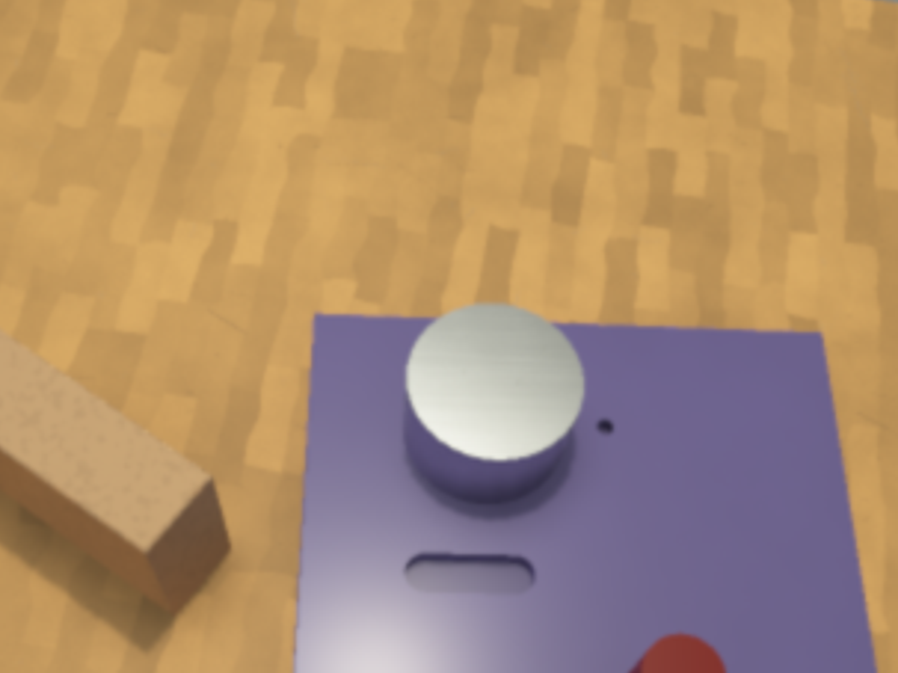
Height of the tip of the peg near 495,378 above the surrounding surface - 3.2 cm
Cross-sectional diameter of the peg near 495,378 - 5.1 cm
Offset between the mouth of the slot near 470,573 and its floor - 0.6 cm
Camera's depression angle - 59 degrees
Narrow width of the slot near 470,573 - 1.2 cm
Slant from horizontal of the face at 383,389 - 0 degrees
